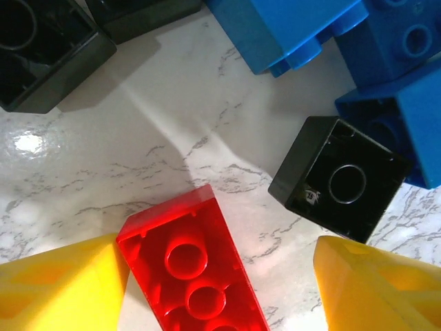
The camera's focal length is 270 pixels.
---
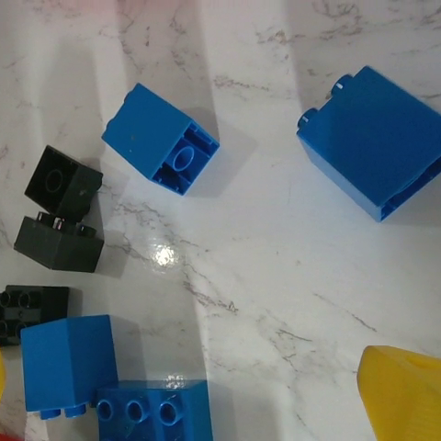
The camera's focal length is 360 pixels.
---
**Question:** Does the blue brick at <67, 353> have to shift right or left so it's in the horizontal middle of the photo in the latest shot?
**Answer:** right

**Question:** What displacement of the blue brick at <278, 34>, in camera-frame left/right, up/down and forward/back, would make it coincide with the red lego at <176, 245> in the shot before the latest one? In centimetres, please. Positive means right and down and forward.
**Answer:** (-2.7, 5.7, 1.8)

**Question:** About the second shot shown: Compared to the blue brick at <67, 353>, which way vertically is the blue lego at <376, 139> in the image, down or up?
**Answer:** up

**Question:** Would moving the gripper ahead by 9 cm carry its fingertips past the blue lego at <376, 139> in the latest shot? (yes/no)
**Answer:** Yes.

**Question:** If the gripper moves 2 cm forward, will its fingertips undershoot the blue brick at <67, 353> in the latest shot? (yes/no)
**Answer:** Yes.

